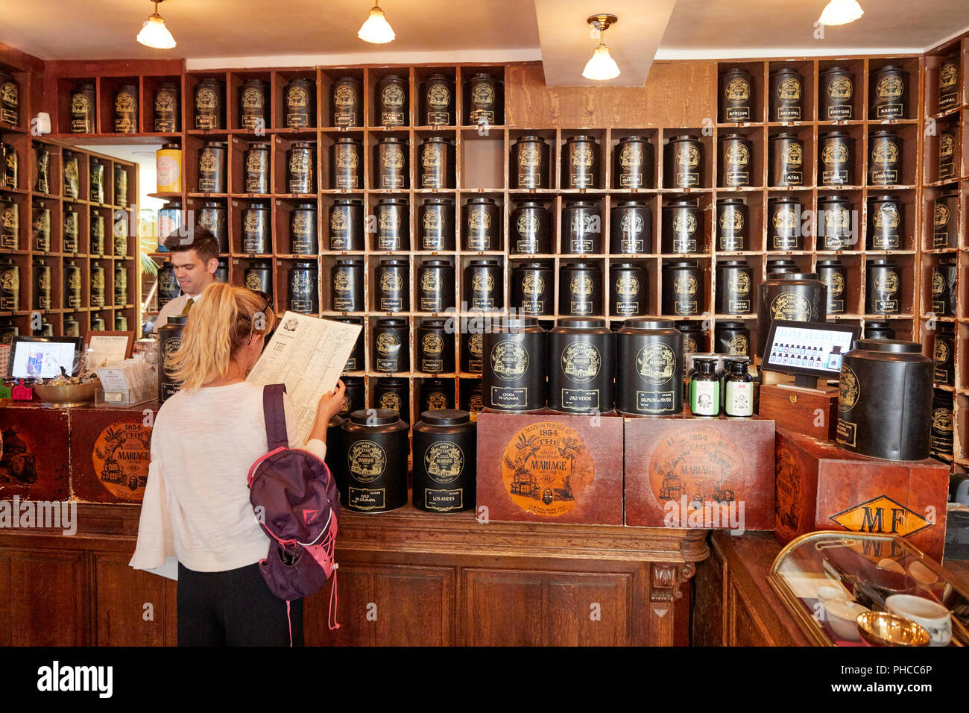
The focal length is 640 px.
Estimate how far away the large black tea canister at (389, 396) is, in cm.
339.5
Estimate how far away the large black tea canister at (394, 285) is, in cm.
329.9
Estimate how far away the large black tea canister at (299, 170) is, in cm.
337.7
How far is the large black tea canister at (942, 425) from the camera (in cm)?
312.5
